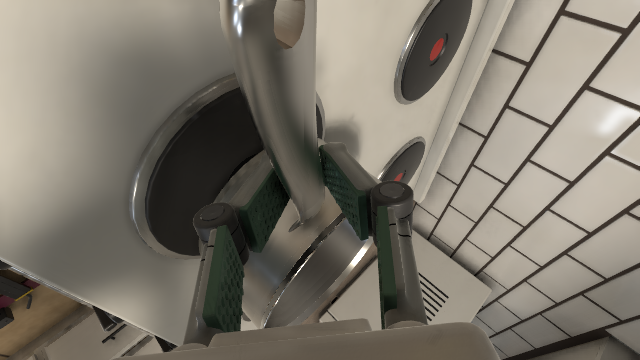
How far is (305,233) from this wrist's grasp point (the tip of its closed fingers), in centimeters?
6.6

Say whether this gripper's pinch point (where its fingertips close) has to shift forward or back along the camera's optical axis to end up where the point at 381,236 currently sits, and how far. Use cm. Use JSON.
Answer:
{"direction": "back", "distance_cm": 6.0}

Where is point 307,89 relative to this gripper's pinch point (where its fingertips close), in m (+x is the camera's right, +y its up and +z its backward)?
(0.003, 0.025, 0.064)

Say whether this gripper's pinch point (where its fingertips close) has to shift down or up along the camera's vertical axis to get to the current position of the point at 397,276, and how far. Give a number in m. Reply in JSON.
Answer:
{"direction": "down", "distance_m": 0.029}

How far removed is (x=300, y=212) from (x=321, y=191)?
0.017 m

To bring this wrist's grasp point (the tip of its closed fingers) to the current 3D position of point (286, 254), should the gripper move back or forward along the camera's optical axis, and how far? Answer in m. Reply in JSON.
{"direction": "forward", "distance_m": 0.052}

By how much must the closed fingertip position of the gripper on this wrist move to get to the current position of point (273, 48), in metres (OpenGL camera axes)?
(-0.004, 0.027, 0.089)

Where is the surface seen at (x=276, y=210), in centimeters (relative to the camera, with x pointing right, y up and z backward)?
(-2.1, -1.5, -14.7)

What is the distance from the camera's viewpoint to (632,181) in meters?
0.470

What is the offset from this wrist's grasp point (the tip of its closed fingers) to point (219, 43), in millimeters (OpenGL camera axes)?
(-55, 81, -30)

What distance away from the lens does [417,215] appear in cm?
92.4

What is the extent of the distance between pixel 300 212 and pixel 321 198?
0.045 feet

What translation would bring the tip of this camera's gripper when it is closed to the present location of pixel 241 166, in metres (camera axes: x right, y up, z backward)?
(-0.059, 0.009, -0.100)

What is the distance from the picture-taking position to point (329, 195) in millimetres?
226

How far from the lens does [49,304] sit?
1.305 meters

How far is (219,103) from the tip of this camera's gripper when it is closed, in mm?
89

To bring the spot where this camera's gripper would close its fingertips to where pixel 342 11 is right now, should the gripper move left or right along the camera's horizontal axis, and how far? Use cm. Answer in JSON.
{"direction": "right", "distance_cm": 2.5}

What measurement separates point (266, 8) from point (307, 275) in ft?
1.095

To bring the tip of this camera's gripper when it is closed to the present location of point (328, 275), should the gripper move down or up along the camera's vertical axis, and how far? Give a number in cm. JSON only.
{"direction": "down", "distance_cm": 11.4}

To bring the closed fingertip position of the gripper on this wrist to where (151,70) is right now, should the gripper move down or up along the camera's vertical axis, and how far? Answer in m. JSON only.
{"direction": "up", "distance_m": 0.058}
